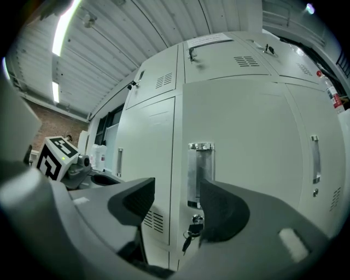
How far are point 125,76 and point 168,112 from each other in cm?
212.3

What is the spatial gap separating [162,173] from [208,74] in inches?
11.51

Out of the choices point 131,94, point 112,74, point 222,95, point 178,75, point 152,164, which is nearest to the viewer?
point 222,95

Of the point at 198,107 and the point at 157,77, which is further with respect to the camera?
the point at 157,77

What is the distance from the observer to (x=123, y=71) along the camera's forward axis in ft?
4.244

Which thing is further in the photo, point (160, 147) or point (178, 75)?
point (178, 75)

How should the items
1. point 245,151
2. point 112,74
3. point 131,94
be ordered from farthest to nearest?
1. point 112,74
2. point 131,94
3. point 245,151

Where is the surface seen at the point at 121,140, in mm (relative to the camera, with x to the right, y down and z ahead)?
(-219, 3, 291)

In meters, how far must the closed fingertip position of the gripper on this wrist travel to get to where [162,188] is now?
0.093

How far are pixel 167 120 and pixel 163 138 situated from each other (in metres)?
0.049

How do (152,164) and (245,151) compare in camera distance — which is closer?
(245,151)

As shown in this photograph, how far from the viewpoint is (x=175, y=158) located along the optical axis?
0.177m

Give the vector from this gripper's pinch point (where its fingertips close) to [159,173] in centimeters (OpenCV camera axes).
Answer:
(-3.2, 2.7, 7.9)

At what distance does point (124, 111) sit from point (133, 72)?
5.754 feet

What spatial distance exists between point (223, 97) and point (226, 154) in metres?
0.114

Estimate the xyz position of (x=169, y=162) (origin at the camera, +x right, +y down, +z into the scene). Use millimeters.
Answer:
(-16, 54, 181)

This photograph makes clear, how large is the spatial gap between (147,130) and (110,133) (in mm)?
2527

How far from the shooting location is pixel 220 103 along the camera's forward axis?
146 millimetres

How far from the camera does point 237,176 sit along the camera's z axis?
0.378 feet

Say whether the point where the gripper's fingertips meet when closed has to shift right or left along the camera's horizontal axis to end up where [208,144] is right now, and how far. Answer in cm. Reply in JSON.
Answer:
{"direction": "right", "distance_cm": 6.3}

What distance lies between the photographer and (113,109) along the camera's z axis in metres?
2.180

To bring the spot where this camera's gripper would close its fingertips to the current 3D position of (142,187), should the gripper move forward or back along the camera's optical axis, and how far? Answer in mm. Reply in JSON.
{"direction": "back", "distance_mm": 42}

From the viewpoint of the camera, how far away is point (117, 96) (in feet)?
5.635

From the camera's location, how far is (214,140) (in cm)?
14.0

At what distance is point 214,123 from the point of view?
14.7 cm

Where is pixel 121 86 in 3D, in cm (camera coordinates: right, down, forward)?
(-129.2, -123.2, 152.5)

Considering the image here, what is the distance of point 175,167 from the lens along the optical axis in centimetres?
17.2
